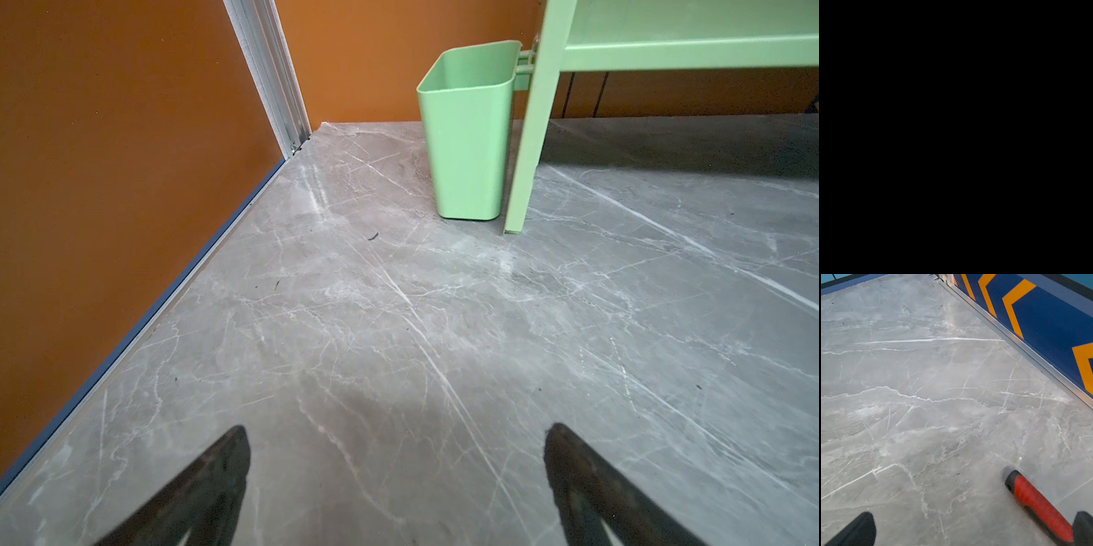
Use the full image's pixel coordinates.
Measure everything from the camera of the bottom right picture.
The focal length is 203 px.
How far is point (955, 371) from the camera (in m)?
0.274
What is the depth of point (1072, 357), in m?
0.296
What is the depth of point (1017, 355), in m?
0.283
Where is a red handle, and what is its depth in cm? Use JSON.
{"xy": [1040, 510], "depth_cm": 15.7}
